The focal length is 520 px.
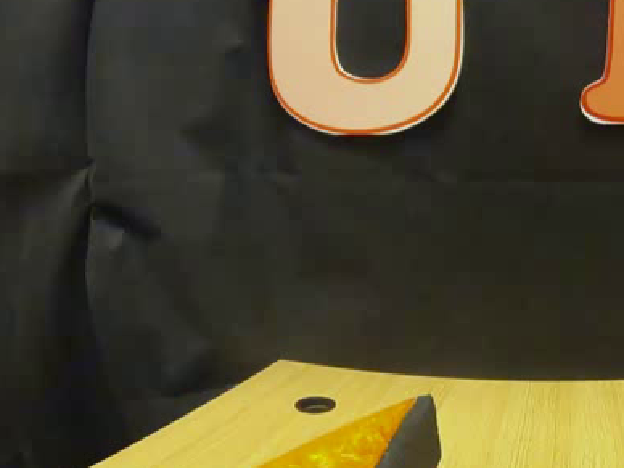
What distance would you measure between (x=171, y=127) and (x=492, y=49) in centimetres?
45.4

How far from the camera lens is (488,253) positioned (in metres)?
0.596

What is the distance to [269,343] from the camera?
0.783 m

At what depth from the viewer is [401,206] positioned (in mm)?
629

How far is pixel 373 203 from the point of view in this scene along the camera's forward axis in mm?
644

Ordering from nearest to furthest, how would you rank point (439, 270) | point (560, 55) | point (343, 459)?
point (343, 459)
point (560, 55)
point (439, 270)

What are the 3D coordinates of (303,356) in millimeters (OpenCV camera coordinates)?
(-25, 203, 764)

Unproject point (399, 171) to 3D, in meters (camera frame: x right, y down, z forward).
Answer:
(0.106, -0.086, 0.616)

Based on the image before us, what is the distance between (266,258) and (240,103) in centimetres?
24.0

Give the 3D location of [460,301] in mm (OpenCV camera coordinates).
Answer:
(184, 99, 632)

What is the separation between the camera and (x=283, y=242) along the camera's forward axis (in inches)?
28.39

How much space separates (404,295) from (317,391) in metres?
0.186

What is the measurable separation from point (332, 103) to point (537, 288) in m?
0.364

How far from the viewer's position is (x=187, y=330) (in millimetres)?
780

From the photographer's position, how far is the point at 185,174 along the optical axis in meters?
0.725

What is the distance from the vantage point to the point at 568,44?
47.9 centimetres

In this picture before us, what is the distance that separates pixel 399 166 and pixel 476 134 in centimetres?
10.5

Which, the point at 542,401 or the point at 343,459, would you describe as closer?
the point at 343,459

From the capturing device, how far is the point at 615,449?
40.2 centimetres

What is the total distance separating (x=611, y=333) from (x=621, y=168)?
0.803ft

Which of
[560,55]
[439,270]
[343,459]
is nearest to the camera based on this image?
[343,459]

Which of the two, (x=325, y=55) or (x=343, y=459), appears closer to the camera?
(x=343, y=459)

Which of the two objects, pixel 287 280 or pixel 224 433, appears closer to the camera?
pixel 224 433
